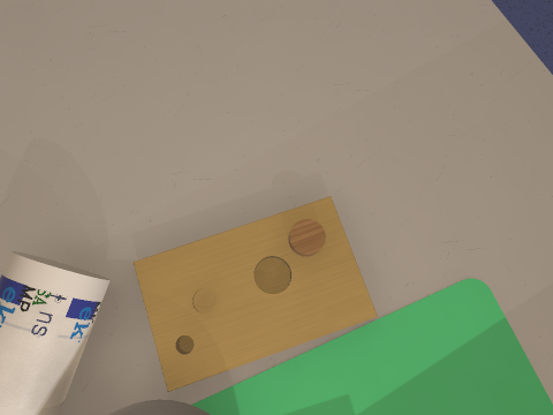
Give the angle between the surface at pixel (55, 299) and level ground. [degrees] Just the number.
32
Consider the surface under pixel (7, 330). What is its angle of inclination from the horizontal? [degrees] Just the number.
2
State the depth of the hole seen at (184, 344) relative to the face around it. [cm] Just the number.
1.3
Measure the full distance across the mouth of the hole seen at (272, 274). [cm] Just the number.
2.7
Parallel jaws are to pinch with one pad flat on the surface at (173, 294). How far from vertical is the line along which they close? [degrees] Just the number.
0
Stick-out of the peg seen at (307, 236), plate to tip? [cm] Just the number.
1.3
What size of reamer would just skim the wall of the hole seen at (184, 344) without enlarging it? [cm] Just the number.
1.3
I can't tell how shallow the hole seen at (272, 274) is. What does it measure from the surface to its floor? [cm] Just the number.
1.1
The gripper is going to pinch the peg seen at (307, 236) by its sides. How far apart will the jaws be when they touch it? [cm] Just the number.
2.6
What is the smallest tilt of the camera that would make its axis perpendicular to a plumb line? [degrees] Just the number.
77
